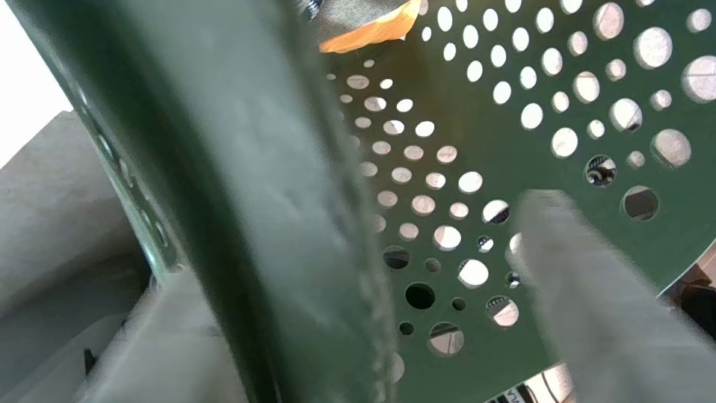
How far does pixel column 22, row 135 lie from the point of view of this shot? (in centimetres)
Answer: It's roughly 37.8 cm from the lens.
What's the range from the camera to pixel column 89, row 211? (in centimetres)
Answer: 43.6 cm.
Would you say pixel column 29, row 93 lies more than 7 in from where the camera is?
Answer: yes
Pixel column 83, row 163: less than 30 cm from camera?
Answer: no
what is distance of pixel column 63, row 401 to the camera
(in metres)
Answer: About 0.244 m.
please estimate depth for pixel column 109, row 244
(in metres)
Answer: Pixel column 109, row 244 sits about 0.462 m away.
